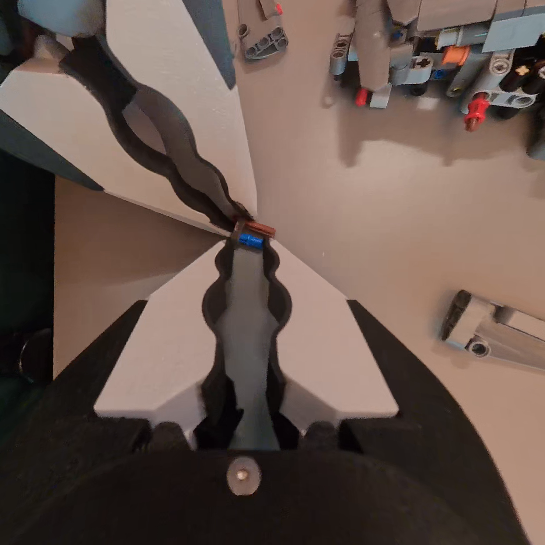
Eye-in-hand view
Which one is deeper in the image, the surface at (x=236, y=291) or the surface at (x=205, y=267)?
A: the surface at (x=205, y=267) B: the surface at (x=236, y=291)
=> B
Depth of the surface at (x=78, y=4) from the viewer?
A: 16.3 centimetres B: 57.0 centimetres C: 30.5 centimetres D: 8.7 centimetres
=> D
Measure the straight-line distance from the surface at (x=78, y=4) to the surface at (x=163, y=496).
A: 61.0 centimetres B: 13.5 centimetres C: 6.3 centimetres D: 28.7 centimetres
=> B
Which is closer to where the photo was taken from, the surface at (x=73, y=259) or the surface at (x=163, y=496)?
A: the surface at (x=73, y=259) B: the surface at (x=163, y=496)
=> B
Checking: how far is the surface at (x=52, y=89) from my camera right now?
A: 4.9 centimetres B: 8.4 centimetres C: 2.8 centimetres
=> B
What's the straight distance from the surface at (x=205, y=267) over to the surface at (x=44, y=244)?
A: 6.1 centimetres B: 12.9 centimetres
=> B
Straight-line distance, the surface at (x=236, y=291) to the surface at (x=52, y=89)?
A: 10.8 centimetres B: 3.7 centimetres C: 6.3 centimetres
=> A
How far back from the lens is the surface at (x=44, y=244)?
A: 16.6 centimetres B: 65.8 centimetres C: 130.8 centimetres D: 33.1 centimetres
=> A
